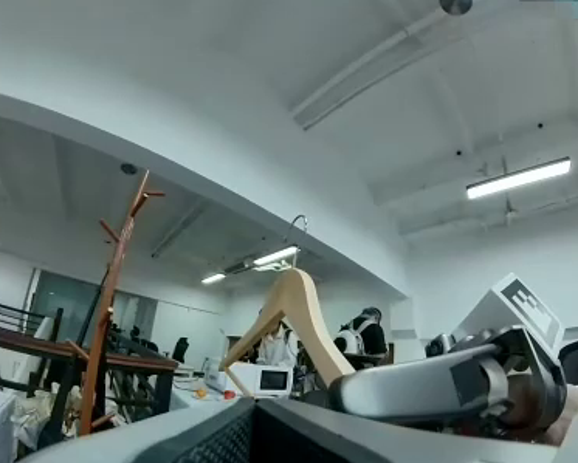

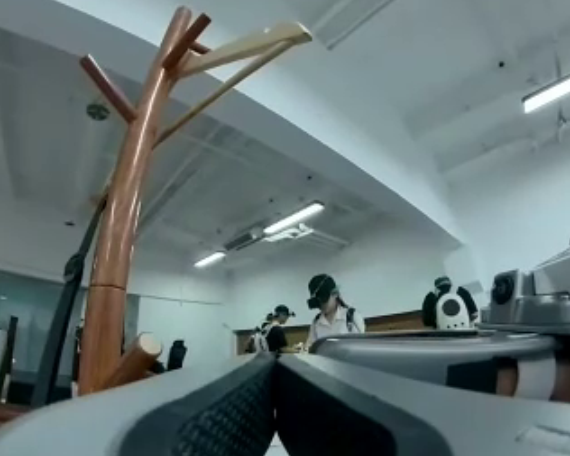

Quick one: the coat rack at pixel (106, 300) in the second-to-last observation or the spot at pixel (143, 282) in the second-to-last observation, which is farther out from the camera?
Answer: The spot at pixel (143, 282) in the second-to-last observation is the more distant one.
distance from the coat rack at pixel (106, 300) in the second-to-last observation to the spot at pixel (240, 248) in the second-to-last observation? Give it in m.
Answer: approx 4.45 m
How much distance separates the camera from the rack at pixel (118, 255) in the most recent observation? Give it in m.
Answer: Roughly 0.21 m.
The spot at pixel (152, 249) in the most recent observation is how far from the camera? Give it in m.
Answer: I'd estimate 5.24 m.
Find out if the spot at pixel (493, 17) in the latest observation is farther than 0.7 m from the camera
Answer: Yes
